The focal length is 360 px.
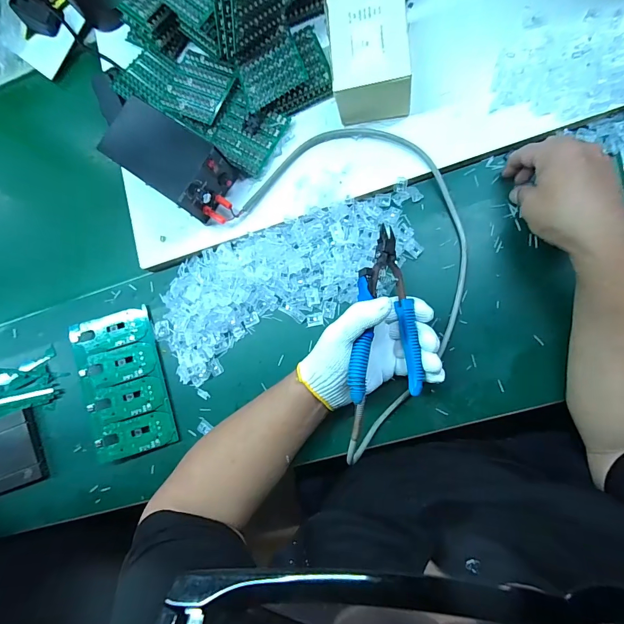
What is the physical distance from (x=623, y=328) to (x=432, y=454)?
0.786ft

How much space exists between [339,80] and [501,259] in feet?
0.90

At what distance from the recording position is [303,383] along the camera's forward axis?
0.38 meters

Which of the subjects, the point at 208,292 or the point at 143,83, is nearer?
the point at 208,292

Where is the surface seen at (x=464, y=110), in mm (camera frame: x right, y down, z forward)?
(187, -243, 436)

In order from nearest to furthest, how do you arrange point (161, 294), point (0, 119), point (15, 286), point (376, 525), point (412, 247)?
point (376, 525)
point (412, 247)
point (161, 294)
point (0, 119)
point (15, 286)

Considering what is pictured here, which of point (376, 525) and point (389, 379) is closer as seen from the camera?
point (376, 525)

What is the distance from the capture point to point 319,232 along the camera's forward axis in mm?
460

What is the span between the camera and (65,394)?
0.52 m

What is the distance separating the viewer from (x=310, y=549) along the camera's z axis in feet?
0.98

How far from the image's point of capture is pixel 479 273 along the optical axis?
41.3cm

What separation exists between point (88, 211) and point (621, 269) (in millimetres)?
1108

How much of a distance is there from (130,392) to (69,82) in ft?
1.74

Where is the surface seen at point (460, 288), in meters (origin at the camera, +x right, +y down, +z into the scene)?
(0.176, -0.027, 0.415)

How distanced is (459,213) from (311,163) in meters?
0.19

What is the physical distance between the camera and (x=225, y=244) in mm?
484

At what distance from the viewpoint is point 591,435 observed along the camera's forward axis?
34.6cm

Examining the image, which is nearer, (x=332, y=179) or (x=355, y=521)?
(x=355, y=521)

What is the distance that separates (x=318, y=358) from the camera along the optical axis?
0.37 m

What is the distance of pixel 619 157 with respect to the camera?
0.39 m

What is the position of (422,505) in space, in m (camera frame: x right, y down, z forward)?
(0.113, 0.196, 0.349)

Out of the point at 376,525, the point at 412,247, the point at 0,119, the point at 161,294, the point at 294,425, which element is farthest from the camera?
the point at 0,119

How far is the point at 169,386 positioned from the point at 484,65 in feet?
1.84
